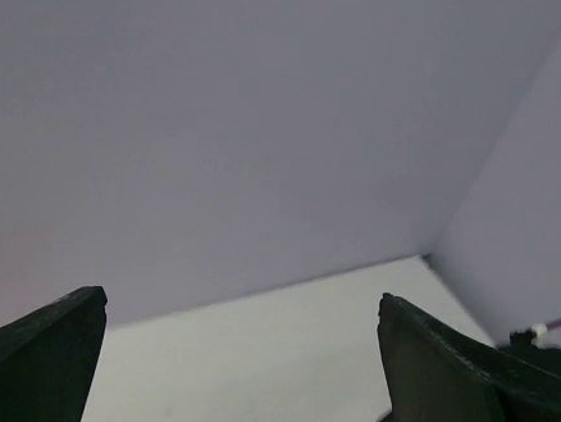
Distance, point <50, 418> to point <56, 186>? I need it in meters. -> 0.437 meters
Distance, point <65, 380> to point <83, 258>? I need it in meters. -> 0.497 meters
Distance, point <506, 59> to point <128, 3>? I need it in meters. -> 0.505 meters
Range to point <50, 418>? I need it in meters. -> 0.107 meters
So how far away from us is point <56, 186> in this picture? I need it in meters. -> 0.501 meters
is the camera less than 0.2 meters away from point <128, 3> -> No
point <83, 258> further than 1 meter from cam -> No
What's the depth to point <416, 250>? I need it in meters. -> 0.929 meters
